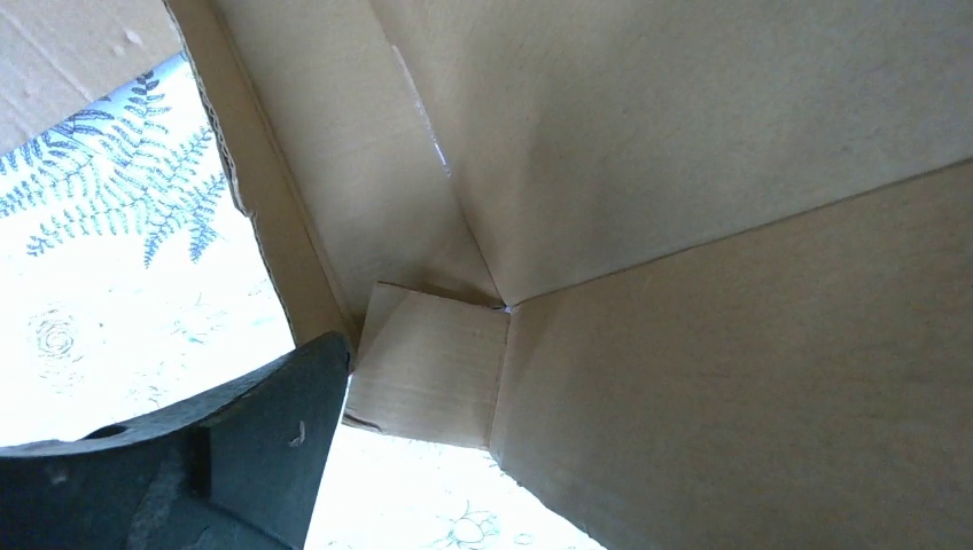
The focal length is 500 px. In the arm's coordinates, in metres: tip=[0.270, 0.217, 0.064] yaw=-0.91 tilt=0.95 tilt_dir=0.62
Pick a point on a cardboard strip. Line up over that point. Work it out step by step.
Cardboard strip: pixel (434, 338)
Spot straight below the gripper: (483, 336)
Error right in the picture ≈ -0.018 m
Error up in the picture ≈ -0.001 m
Picture right, in the arm's axes = (cos(yaw), sin(yaw)) = (cos(-0.91), sin(-0.91)) = (0.614, -0.790)
Picture up, in the arm's axes = (-sin(yaw), cos(yaw)) = (0.790, 0.614)
Move = error right × picture right + error up × picture up = -0.018 × (0.614, -0.790) + (-0.001) × (0.790, 0.614) = (-0.012, 0.014) m
Target = tip + move = (0.270, 0.217) + (-0.012, 0.014) = (0.258, 0.231) m
Length of the move = √((-0.012)² + 0.014²) = 0.018 m
Already lined up (within 0.02 m)? 0.018 < 0.02, so yes
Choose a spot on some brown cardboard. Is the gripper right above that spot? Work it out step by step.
Brown cardboard: pixel (79, 45)
Spot straight below the gripper: (483, 336)
Error right in the picture ≈ -0.160 m
Error up in the picture ≈ 0.115 m
Picture right, in the arm's axes = (cos(yaw), sin(yaw)) = (cos(-0.91), sin(-0.91)) = (0.614, -0.790)
Picture up, in the arm's axes = (-sin(yaw), cos(yaw)) = (0.790, 0.614)
Move = error right × picture right + error up × picture up = -0.160 × (0.614, -0.790) + 0.115 × (0.790, 0.614) = (-0.007, 0.197) m
Target = tip + move = (0.270, 0.217) + (-0.007, 0.197) = (0.263, 0.414) m
Length of the move = √((-0.007)² + 0.197²) = 0.197 m
Lined up (within 0.02 m)? 0.197 ≥ 0.02, so no
